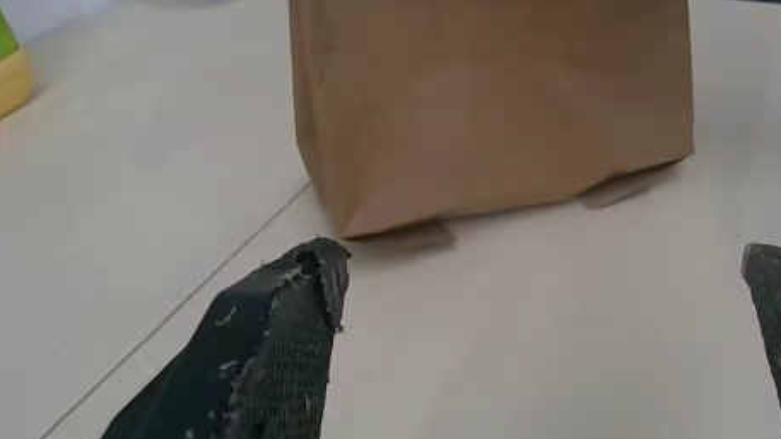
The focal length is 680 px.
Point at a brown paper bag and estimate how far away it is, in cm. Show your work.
Position in the image: (469, 84)
Edge pixels: (294, 101), (689, 72)
Size in pixels = sqrt((689 - 294)**2 + (101 - 72)**2) = 396 px
Real size ~ 20.2 cm
Distance from the camera = focal length * real size / size in pixels = 680 * 20.2 / 396 = 34.7 cm
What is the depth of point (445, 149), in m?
0.339
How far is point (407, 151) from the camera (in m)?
0.333
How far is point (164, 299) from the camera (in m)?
0.344
